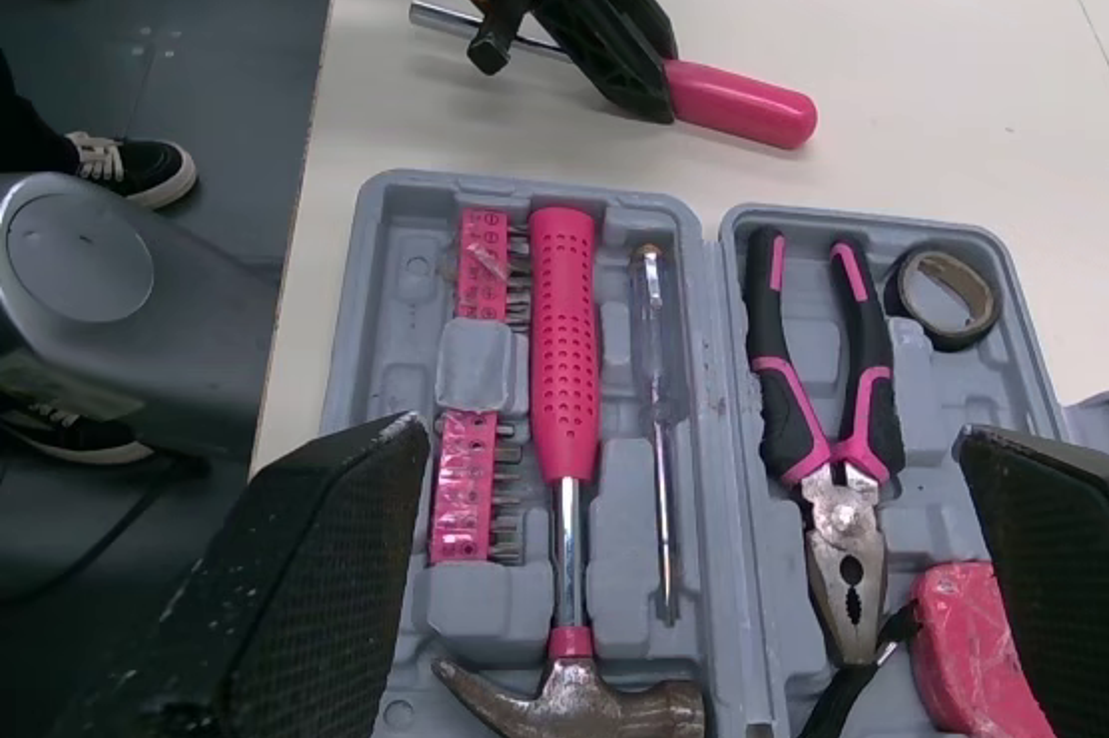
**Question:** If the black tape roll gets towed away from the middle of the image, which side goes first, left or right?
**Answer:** right

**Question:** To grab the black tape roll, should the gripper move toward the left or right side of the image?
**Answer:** right

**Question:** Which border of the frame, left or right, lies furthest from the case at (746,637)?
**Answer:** left

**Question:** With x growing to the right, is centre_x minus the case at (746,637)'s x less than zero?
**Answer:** yes

